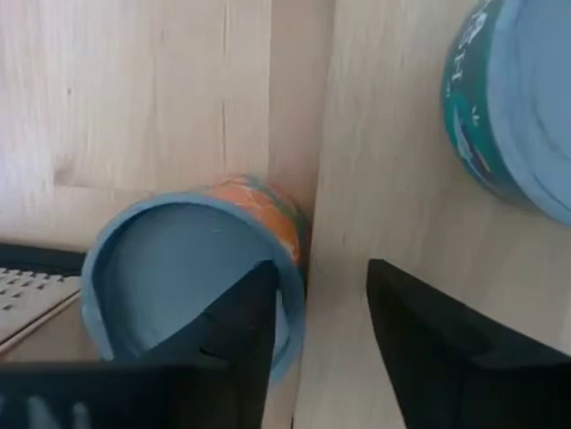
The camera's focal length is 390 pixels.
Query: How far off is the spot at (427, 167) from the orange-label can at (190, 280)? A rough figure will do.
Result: about 7 cm
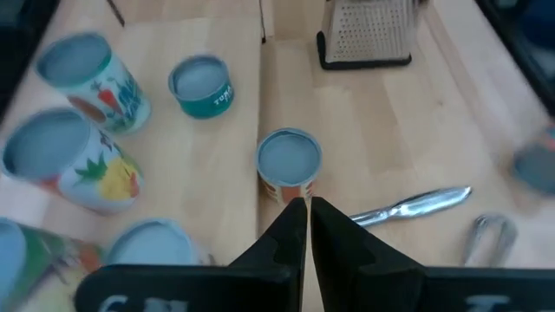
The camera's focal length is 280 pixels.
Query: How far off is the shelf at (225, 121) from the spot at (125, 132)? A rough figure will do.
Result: about 11 cm
